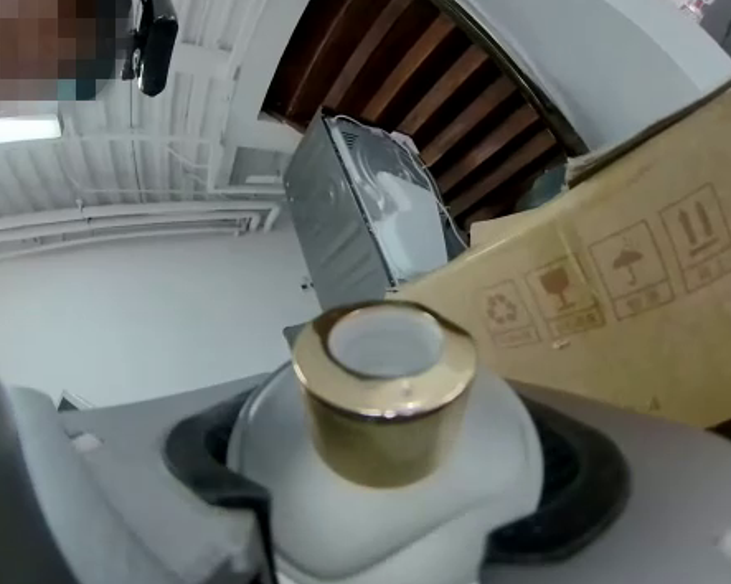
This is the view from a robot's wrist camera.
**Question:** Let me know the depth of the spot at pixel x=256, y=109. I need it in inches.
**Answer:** 53.1

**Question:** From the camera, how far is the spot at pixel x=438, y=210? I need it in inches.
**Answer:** 38.3

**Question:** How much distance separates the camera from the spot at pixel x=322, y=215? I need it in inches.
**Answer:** 38.8

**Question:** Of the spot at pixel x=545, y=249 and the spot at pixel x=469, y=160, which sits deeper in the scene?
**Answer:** spot at pixel x=469, y=160

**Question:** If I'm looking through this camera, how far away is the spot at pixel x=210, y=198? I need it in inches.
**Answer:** 81.9

